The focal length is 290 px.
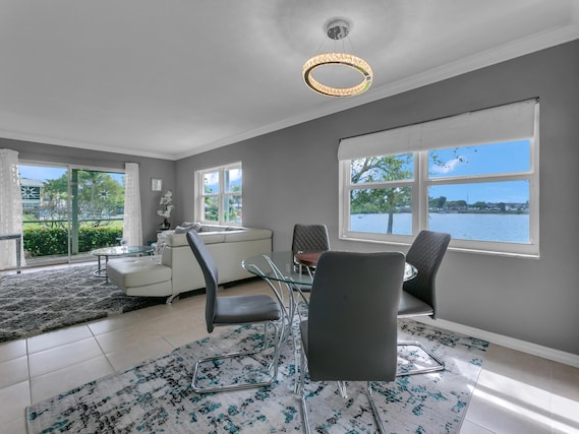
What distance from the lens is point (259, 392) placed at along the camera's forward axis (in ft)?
5.83

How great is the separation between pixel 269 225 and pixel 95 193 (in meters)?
4.07

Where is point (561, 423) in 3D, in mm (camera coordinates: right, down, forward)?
(1435, 1092, 1505)

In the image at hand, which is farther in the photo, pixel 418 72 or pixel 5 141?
pixel 5 141

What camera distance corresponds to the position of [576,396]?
1.71 metres

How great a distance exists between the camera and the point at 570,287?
2079mm

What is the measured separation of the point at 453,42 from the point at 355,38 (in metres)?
0.79

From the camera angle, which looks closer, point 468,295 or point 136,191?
point 468,295

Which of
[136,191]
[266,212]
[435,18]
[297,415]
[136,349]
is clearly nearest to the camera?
[297,415]

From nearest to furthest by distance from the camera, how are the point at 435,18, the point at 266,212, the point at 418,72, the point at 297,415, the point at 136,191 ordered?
the point at 297,415 < the point at 435,18 < the point at 418,72 < the point at 266,212 < the point at 136,191

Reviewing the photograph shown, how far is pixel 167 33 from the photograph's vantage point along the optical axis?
216cm

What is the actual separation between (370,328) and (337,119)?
9.55 feet

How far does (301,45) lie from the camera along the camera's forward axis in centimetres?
228

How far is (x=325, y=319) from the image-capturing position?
1.25m

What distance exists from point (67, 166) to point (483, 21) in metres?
6.79

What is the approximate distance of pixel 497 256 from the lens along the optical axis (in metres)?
2.40

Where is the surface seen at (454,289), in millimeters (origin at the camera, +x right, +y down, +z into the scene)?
(1509, 662, 2625)

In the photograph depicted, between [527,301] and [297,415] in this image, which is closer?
[297,415]

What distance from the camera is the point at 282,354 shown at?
7.38 feet

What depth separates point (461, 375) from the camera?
6.34 feet

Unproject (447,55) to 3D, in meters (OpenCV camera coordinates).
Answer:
(1.34, -1.37, 2.44)

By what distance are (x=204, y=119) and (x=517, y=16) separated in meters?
3.62

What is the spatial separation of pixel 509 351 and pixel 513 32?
243cm
